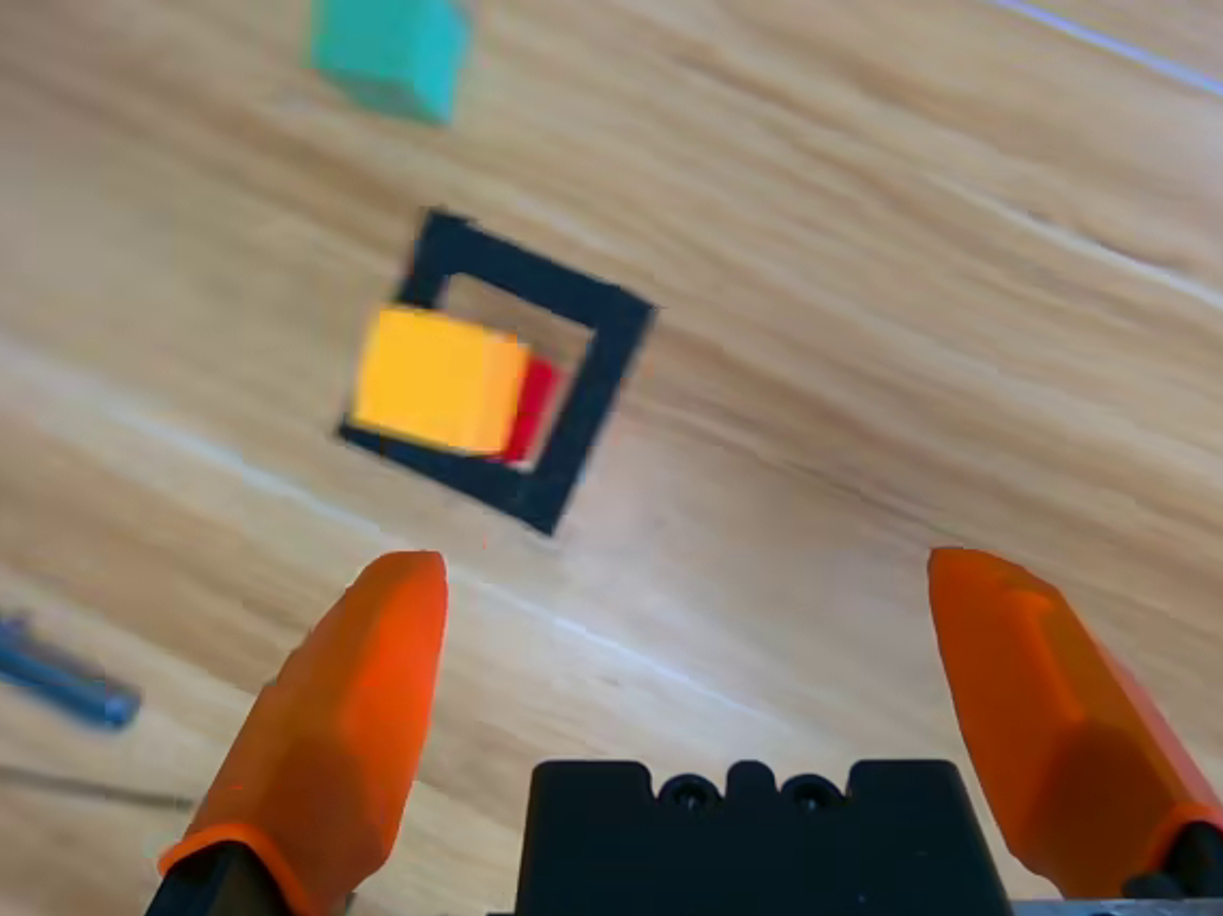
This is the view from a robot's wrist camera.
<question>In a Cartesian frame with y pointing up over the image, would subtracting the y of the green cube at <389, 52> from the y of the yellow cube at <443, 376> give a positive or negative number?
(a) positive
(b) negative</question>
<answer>b</answer>
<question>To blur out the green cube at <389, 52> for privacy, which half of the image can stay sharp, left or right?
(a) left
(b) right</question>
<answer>b</answer>
